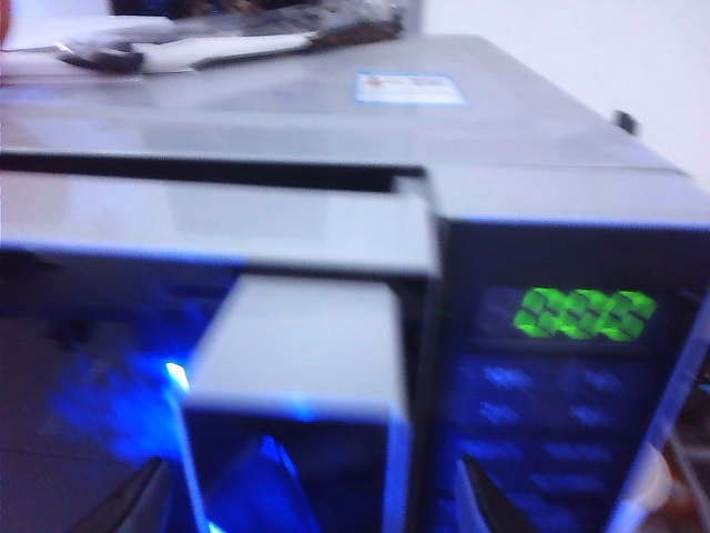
Nearer to camera: pixel (189, 217), or pixel (517, 19)? pixel (189, 217)
Compare the depth of pixel (617, 41) and pixel (296, 136); which is closer to the camera? pixel (296, 136)
Estimate depth: pixel (401, 247). Report lengths in mm. Roughly is fine. about 117 mm
What's the camera depth reading for pixel (500, 282)? Report lengths in mm. Roughly is fine. about 132 mm
What distance is pixel (70, 227) from the camera at? Report lengths in mm. Roughly is fine. about 119 mm
